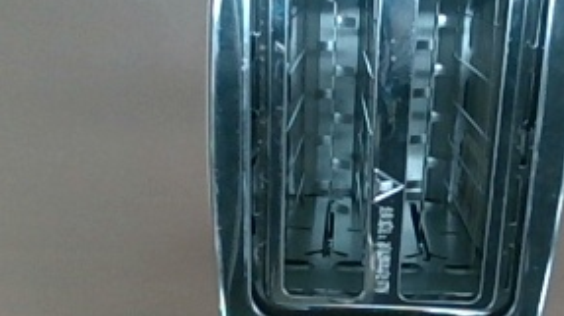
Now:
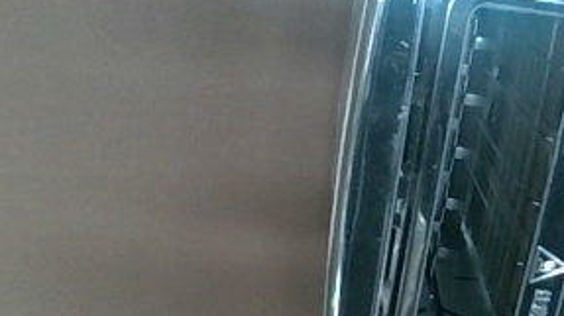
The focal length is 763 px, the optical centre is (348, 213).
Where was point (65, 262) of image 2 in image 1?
[26, 262]
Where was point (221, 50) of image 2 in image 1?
[144, 60]
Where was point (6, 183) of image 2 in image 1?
out of view
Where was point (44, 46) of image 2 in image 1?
out of view
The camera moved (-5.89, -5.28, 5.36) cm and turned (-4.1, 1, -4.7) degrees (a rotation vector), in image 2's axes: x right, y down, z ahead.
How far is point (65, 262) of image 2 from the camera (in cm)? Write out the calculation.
Same point in image 1: (26, 262)
Lens distortion: small
Corrected for the turn = (26, 262) rotated by (4.1, -1, 4.7) degrees = (10, 180)
Parallax in y = 180 - 262 = -82 px
Pixels from centre = 180 - 213 = -33 px
Depth = (focal length * move down - pixels from centre * move ahead) / parallax = (763 * (-5.28) - (-33) * 5.36) / (-82) = (-4028.64 - (-176.88)) / (-82) = -3851.76 / (-82) = 47.0 cm
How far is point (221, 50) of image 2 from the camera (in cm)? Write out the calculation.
Same point in image 1: (144, 60)
Lens distortion: small
Corrected for the turn = (144, 60) rotated by (4.1, -1, 4.7) degrees = (142, -16)
Parallax in x = 142 - 221 = -79 px
Pixels from centre = 142 - 348 = -206 px
Depth = (focal length * move right - pixels from centre * move ahead) / parallax = (763 * (-5.89) - (-206) * 5.36) / (-79) = (-4494.07 - (-1104.16)) / (-79) = -3389.91 / (-79) = 42.9 cm
